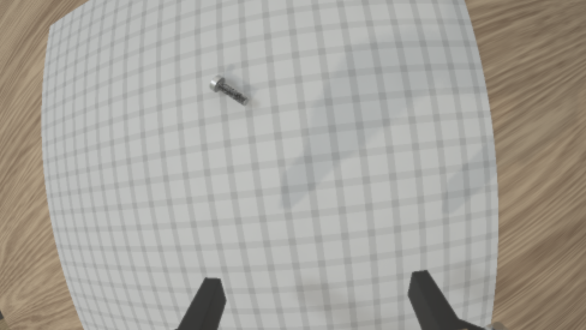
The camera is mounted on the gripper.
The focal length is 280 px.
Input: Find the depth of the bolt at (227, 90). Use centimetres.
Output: Around 14.8 cm.
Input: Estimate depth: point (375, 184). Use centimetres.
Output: Roughly 14.6 cm.
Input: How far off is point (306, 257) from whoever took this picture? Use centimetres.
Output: It's roughly 15.2 cm from the lens.
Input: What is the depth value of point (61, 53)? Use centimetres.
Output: 17.6 cm.
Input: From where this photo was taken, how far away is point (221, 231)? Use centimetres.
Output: 15.8 cm.
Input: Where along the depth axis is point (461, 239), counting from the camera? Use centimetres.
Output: Roughly 13.9 cm from the viewpoint.
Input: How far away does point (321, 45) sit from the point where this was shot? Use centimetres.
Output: That's 14.7 cm.
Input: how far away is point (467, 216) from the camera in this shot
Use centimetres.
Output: Somewhere near 13.9 cm.
